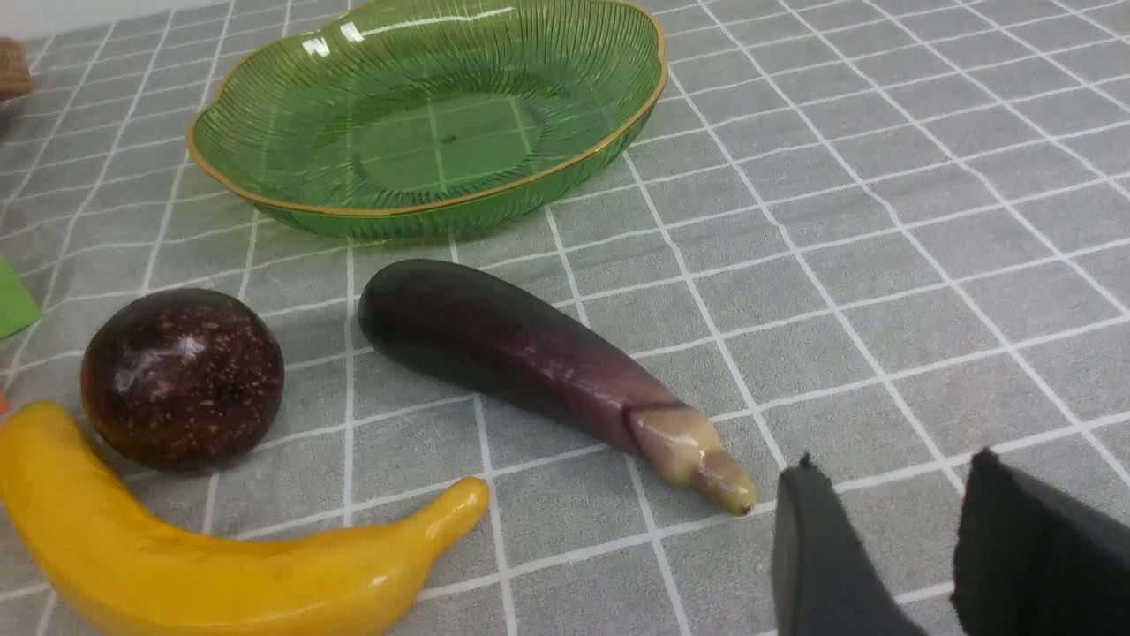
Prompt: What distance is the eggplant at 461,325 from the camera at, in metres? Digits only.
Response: 0.280

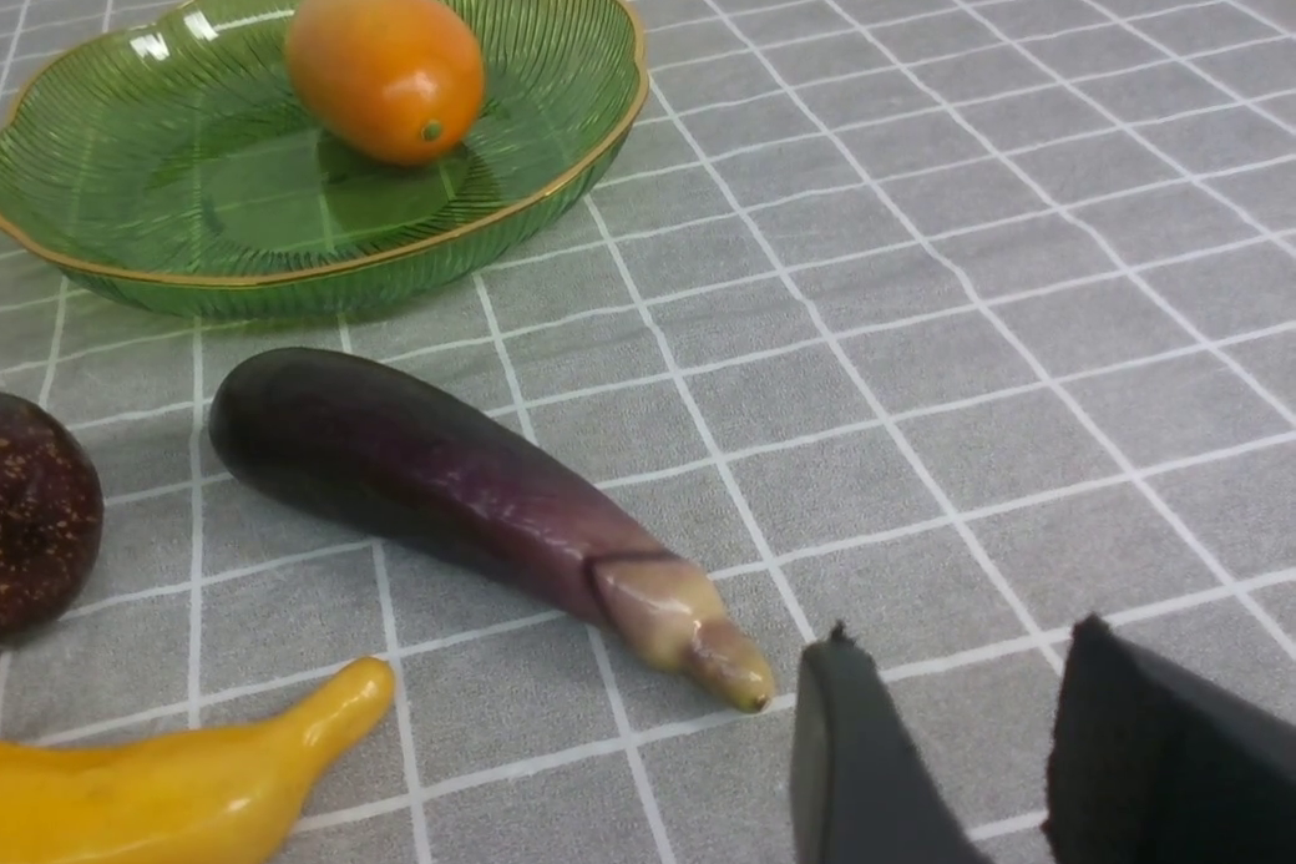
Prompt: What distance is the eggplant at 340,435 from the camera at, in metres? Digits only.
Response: 0.281

